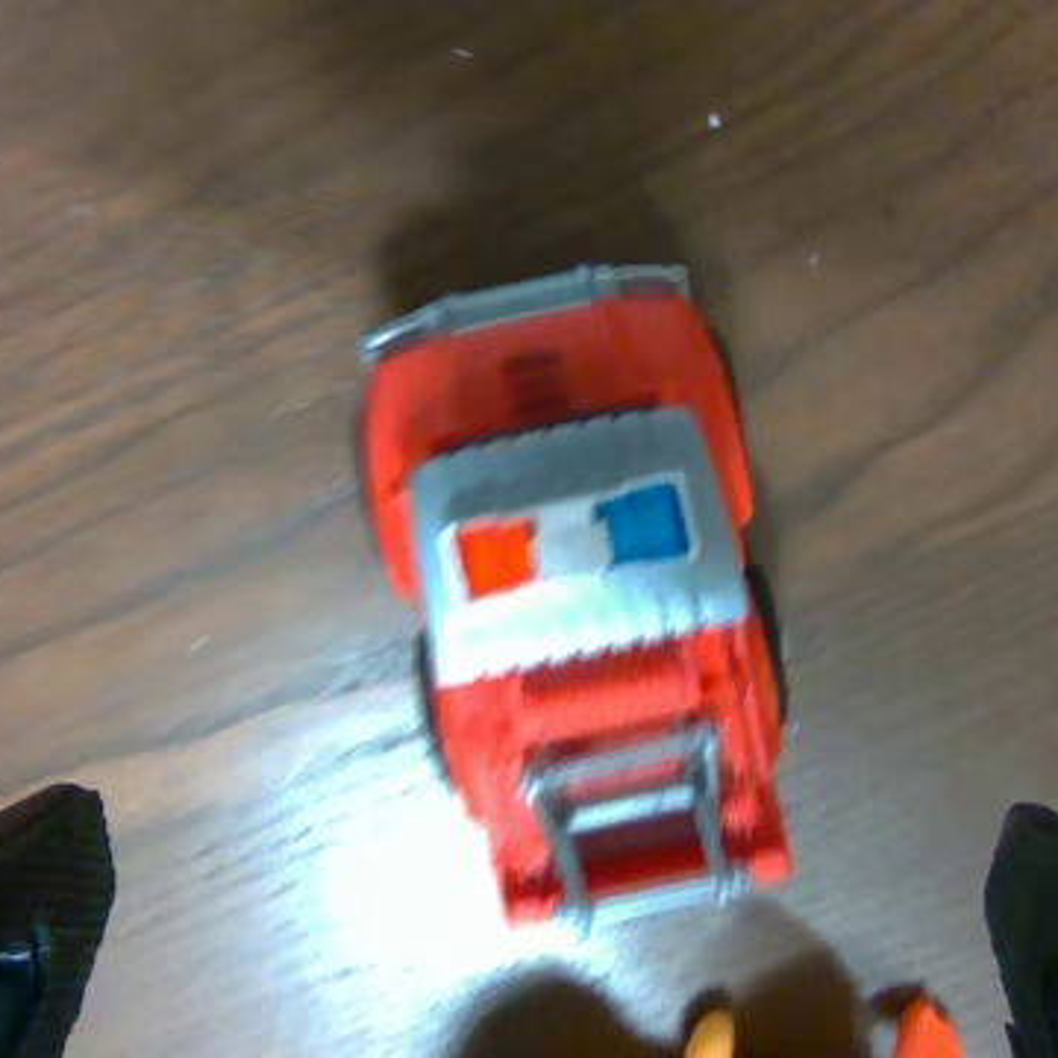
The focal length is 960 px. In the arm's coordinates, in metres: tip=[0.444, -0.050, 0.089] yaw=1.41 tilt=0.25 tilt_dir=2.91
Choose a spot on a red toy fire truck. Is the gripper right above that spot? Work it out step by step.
Red toy fire truck: at (559, 480)
Going straight down, the gripper lands at: (530, 743)
Offset right in the image ≈ 0.003 m
Offset up in the image ≈ 0.036 m
Image right, in the arm's axes = (cos(yaw), sin(yaw)) = (cos(1.41), sin(1.41)) = (0.160, 0.987)
Image up, in the arm's axes = (-sin(yaw), cos(yaw)) = (-0.987, 0.160)
Move = offset right × image right + offset up × image up = 0.003 × (0.160, 0.987) + 0.036 × (-0.987, 0.160) = (-0.035, 0.009) m
Goal = tip + move = (0.444, -0.050) + (-0.035, 0.009) = (0.409, -0.041) m
Length of the move = √((-0.035)² + 0.009²) = 0.036 m
Lined up (within 0.02 m)? 0.036 ≥ 0.02, so no
